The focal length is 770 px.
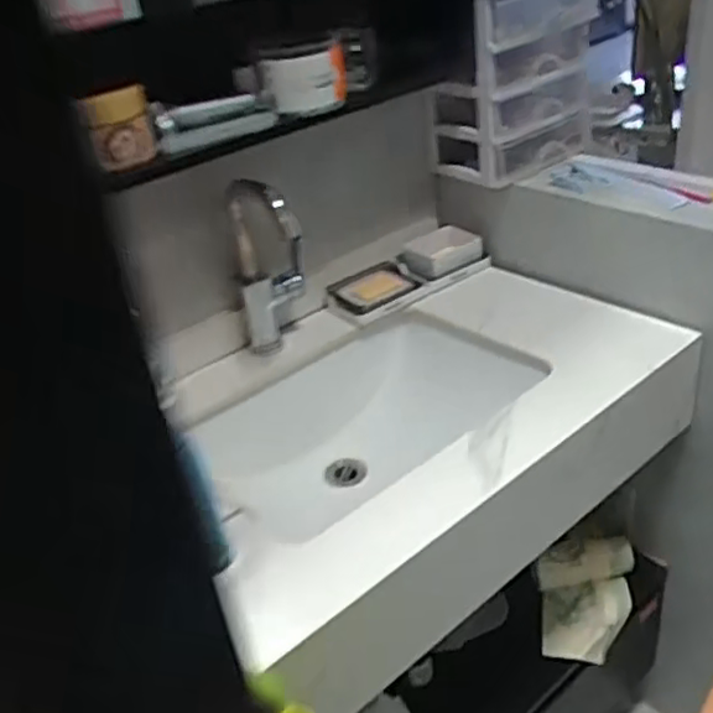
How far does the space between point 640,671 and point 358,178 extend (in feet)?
3.425

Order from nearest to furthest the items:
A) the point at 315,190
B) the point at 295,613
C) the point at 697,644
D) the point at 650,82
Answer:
the point at 295,613 < the point at 315,190 < the point at 697,644 < the point at 650,82

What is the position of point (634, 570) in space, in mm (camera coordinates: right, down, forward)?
(460, 354, 1267)

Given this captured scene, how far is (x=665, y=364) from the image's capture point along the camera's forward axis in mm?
980

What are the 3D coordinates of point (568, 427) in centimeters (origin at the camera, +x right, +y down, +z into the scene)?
(24.7, 8.3, 89.0)

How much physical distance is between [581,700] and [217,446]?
2.660ft

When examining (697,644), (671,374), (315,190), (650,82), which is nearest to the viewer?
(671,374)

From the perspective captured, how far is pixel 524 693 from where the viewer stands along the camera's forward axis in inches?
44.06

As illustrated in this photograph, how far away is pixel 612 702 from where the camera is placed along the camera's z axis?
141.3 centimetres

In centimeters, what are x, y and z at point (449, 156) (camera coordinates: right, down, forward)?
(14.7, -31.5, 120.8)

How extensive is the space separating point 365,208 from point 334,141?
0.225m

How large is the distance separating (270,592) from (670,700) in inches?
42.33

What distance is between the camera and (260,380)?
111.9 cm

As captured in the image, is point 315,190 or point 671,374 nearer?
point 671,374

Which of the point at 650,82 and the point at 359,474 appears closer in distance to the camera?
the point at 359,474

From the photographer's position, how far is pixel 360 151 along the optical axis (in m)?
1.082

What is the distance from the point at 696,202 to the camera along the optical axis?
40.54 inches

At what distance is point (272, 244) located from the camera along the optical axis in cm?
101.3

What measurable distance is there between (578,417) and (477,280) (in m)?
0.376

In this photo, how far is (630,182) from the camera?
3.499 ft

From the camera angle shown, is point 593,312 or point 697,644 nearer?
point 593,312

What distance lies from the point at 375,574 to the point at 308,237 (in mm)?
612

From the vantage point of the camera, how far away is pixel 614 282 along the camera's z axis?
3.636ft
